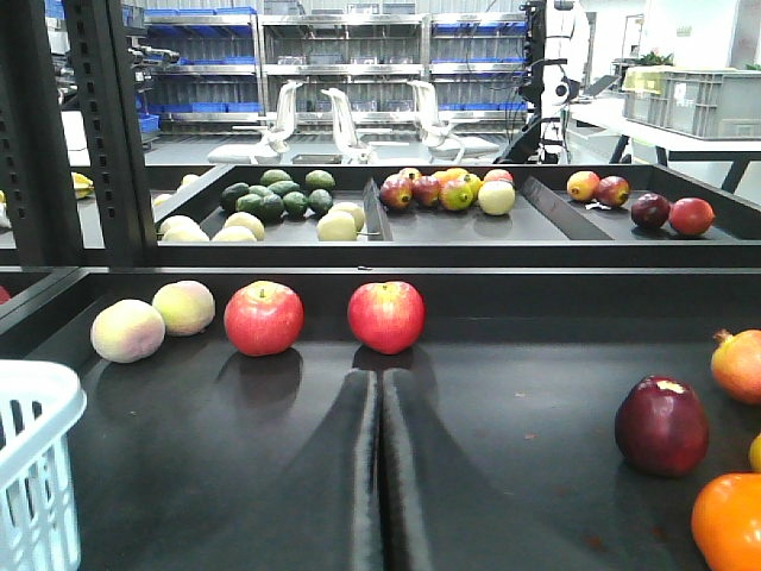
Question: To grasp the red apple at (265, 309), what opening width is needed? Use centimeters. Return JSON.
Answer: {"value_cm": 10}

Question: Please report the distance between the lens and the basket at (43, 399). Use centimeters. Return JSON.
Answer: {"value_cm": 40}

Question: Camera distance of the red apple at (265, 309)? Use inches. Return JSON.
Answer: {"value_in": 28}

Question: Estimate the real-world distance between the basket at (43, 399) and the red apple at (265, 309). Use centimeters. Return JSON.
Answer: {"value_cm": 33}

